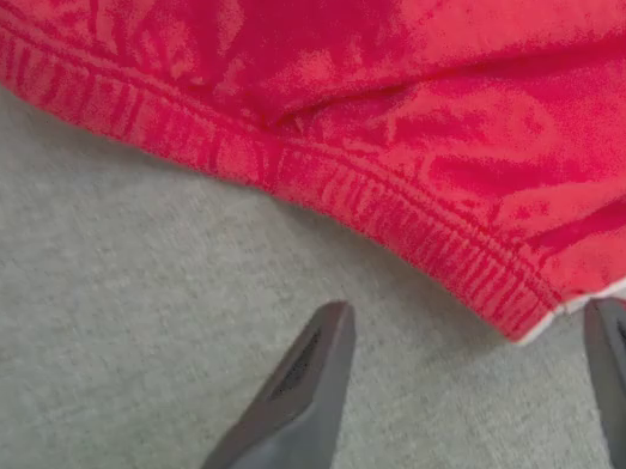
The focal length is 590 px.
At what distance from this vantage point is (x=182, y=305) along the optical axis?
139mm

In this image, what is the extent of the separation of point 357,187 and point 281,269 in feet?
0.089

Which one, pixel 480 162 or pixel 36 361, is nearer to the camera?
pixel 36 361

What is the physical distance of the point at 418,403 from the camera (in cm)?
14.0

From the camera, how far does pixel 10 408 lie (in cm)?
12.6

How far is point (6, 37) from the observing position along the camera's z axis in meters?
0.141

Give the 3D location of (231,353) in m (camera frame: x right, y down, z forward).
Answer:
(-0.018, 0.026, 0.137)

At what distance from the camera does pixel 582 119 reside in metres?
0.168

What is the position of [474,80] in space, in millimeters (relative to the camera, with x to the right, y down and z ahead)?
(44, -43, 162)

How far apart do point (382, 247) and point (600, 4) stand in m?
0.101

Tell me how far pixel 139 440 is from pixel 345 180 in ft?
0.239

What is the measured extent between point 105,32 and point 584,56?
0.130m

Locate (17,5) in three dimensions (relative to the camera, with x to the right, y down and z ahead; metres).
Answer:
(-0.060, -0.048, 0.142)

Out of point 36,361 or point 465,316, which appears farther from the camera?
point 465,316

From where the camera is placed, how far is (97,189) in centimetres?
14.6

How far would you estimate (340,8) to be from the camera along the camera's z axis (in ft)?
0.501

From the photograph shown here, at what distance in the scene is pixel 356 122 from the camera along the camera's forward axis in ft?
0.505

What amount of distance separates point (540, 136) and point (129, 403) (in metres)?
0.123

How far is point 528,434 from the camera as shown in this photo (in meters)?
0.141

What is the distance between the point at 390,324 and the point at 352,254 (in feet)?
0.067
